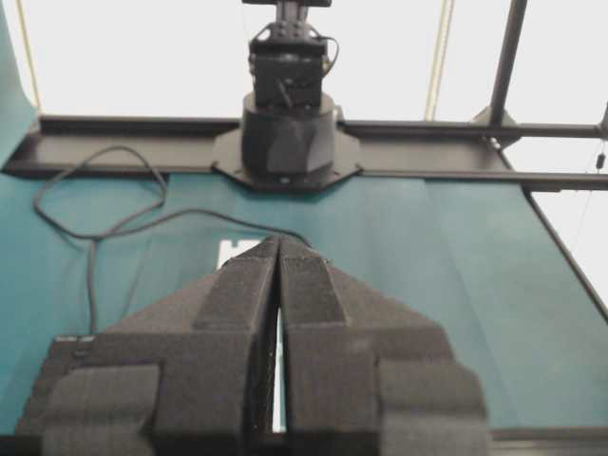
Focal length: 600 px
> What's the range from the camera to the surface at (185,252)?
666 millimeters.
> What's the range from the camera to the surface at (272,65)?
727 millimeters.
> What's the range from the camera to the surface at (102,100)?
1075 millimeters.
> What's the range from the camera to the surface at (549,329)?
575 millimeters.
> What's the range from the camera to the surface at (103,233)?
690 millimeters.
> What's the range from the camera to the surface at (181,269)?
638 millimeters.
